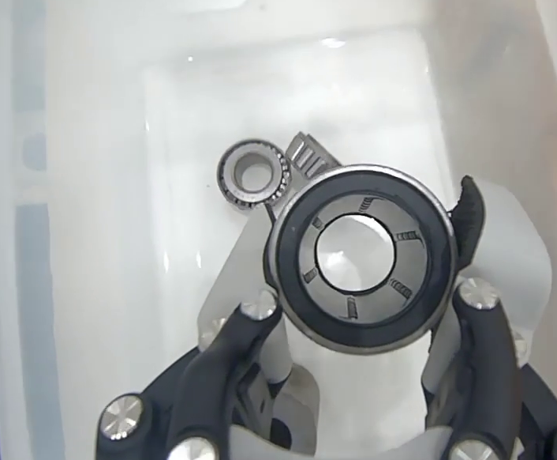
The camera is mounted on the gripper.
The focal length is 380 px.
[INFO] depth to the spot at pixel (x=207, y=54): 0.224 m
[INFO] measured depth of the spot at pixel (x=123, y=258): 0.217 m
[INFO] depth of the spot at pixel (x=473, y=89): 0.164 m
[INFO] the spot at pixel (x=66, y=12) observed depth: 0.172 m
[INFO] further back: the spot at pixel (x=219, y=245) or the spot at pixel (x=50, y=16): The spot at pixel (x=219, y=245)
